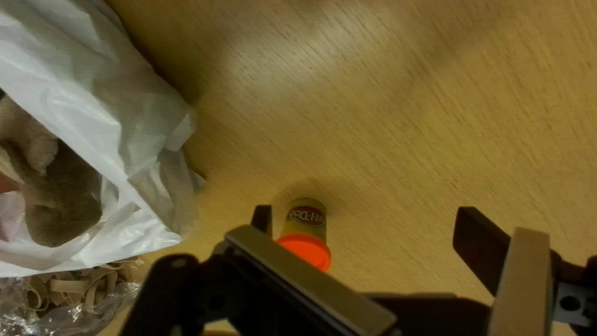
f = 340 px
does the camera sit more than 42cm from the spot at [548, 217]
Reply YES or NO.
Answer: NO
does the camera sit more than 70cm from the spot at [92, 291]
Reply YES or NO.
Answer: NO
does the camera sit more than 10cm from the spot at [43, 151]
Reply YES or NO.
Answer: YES
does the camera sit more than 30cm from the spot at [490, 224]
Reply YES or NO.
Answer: NO
